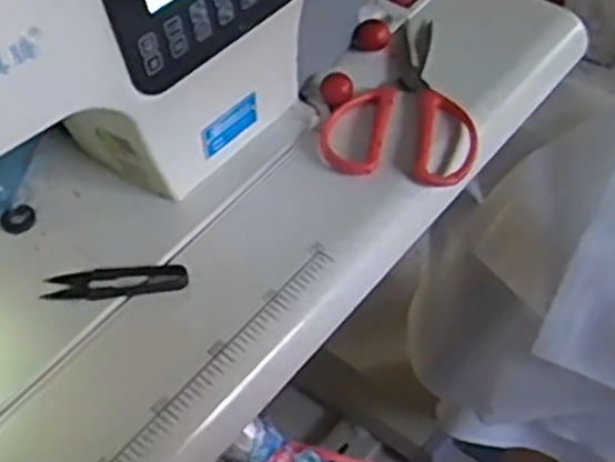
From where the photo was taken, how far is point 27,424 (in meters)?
0.53

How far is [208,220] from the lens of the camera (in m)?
0.63

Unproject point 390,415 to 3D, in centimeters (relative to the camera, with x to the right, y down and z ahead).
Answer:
(12.3, 27.4, 128.5)

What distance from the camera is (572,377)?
80.6 cm

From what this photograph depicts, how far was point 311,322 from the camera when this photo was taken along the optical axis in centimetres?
58.2

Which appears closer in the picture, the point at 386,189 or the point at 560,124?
the point at 386,189

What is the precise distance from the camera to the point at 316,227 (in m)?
0.62

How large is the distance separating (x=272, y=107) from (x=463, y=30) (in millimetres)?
246

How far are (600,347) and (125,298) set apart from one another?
1.453ft

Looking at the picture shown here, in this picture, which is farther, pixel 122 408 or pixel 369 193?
pixel 369 193

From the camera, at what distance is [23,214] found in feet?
2.10

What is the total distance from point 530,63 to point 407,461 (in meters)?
0.69

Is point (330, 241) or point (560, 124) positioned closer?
point (330, 241)

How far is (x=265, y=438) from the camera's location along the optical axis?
0.75 metres

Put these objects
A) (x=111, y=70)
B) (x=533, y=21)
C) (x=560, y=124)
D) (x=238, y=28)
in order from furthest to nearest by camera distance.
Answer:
1. (x=560, y=124)
2. (x=533, y=21)
3. (x=238, y=28)
4. (x=111, y=70)

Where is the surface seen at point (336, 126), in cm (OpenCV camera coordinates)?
(2.3, -8.2, 67.8)

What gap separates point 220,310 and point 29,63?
201 mm

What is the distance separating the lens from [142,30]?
522 millimetres

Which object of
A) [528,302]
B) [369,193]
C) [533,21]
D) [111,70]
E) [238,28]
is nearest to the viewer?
[111,70]

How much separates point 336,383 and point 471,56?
0.64m

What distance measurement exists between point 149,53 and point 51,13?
0.240 ft

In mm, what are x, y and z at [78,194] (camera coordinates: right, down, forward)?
(-174, -27, 657)

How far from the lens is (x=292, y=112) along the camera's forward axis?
702 millimetres
